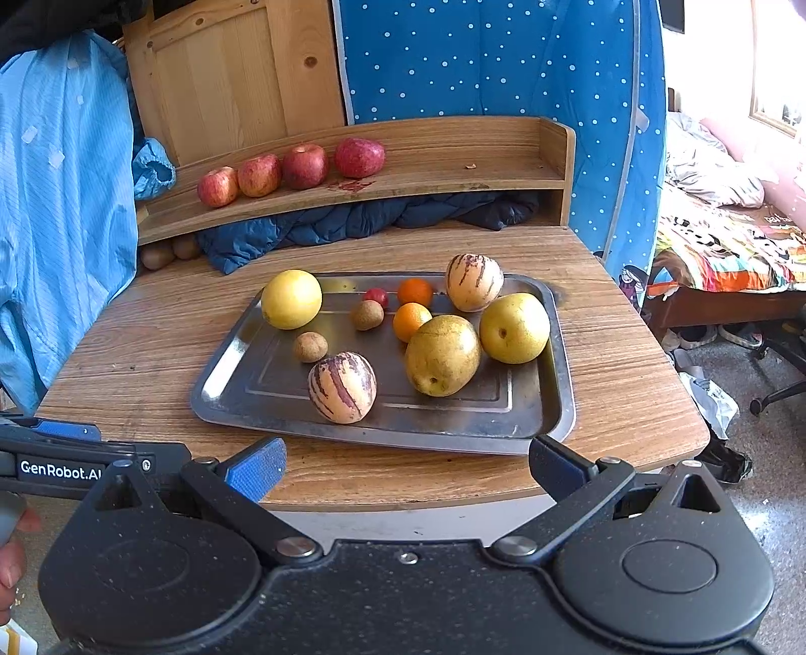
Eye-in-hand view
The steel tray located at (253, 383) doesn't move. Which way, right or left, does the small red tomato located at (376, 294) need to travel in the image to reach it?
Left

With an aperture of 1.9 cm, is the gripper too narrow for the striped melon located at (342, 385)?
Yes

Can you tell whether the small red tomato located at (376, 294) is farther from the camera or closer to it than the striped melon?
Farther

